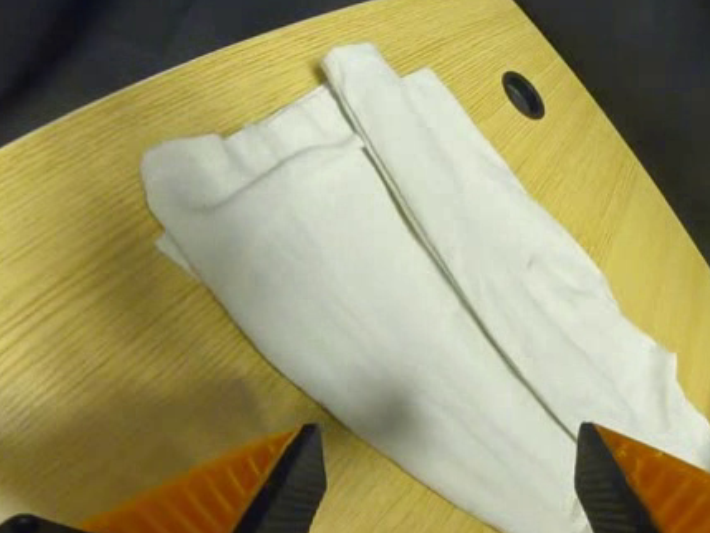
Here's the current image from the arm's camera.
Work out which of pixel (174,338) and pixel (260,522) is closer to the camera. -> pixel (260,522)
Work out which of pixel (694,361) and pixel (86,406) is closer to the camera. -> pixel (86,406)
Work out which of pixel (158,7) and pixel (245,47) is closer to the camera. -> pixel (245,47)
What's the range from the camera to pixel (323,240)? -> Looks like 25.6cm.
